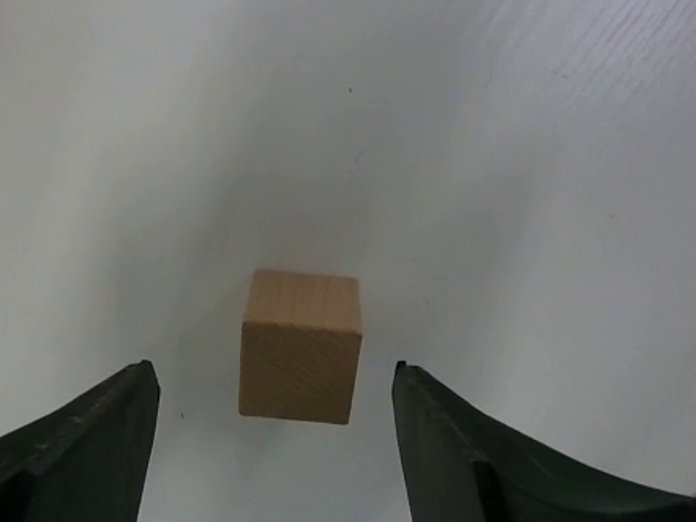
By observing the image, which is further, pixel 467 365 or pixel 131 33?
pixel 467 365

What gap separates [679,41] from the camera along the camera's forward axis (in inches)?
6.04

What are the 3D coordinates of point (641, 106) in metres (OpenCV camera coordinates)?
(0.071, -0.037, 0.159)

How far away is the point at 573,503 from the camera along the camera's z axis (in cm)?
6.5

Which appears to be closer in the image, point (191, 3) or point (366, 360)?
point (191, 3)

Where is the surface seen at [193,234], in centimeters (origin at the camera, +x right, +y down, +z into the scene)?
(-4.3, -0.7, 17.0)

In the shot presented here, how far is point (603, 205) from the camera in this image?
0.169 meters

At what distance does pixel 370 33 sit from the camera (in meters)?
0.150

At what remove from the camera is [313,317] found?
0.153 metres

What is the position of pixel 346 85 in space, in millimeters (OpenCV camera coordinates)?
(-1, -43, 155)

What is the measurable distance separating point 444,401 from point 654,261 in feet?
0.306

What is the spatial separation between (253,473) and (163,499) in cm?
3.6

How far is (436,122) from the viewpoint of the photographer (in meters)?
0.159

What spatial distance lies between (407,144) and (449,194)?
1.8 centimetres

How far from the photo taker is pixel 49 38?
14.8 cm

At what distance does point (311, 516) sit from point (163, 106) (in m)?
0.147

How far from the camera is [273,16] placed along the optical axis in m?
0.148

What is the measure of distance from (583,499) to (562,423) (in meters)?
0.138

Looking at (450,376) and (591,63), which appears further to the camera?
(450,376)

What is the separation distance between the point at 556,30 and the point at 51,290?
15.1 centimetres

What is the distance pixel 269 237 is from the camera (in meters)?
0.171
